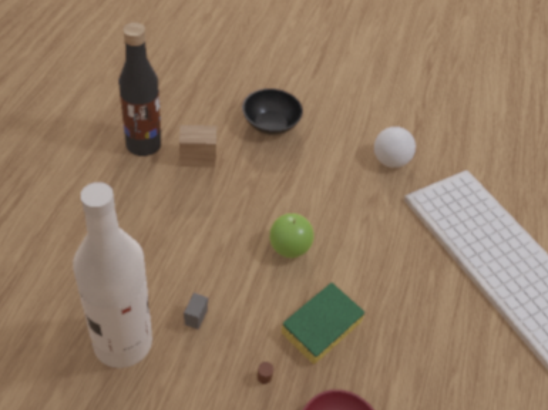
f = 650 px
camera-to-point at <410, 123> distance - 117 cm.
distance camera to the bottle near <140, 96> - 96 cm.
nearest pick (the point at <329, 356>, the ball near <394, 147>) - The point at <329, 356>.
